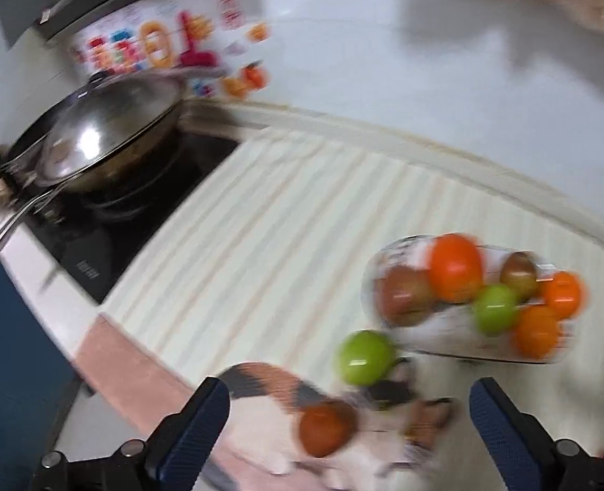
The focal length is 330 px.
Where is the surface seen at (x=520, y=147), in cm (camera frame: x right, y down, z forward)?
(31.9, -16.0, 39.3)

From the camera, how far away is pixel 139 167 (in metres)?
0.474

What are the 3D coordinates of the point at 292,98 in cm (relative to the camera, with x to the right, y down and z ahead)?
(-2.4, -27.7, 56.6)

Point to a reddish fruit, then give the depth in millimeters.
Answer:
[326, 428], 254 millimeters

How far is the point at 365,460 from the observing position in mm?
269

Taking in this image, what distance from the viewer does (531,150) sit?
15.14 inches

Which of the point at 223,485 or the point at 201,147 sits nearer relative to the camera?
the point at 223,485

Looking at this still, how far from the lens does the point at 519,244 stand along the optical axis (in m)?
0.403

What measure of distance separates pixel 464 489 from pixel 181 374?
34.6 centimetres

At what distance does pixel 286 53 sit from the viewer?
0.492 m

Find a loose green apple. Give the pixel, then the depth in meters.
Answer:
(365, 357), 0.293 meters

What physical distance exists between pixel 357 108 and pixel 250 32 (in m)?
0.242

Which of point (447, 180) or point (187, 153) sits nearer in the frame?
point (447, 180)

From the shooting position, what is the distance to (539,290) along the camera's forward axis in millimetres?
303

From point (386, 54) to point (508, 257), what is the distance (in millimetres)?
334

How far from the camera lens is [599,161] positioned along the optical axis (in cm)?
31.3

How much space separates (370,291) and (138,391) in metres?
0.315

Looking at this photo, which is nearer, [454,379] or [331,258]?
[454,379]

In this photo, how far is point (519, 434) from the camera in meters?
0.062
